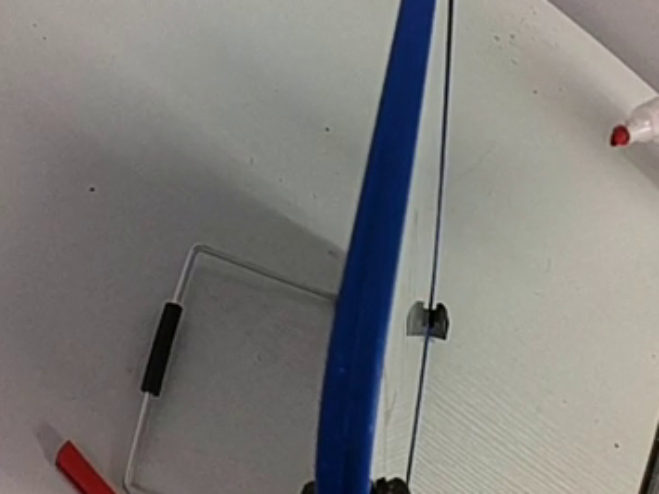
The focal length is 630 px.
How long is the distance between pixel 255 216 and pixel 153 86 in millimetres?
126

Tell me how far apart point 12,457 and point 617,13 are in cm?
78.0

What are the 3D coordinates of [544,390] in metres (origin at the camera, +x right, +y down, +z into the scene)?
(0.152, 0.105, 0.428)

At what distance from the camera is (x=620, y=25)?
70.7cm

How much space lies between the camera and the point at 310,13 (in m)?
0.536

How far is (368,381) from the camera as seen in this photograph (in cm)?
6.6

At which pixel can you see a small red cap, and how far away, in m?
[90,474], 0.298 m

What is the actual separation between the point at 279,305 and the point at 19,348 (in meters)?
0.158

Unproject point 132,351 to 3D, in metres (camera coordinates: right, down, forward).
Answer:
(-0.111, 0.060, 0.344)

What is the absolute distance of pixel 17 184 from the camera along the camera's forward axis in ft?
1.193

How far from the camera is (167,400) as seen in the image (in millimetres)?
338

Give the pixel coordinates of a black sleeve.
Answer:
(160, 348)

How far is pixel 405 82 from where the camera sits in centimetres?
8.6

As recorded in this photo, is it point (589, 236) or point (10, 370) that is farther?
point (589, 236)

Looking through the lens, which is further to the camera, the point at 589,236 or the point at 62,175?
the point at 589,236

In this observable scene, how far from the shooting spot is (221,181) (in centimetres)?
42.0

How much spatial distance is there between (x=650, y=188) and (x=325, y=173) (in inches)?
14.34

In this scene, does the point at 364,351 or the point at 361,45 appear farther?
the point at 361,45

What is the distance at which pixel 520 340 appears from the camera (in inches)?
17.40
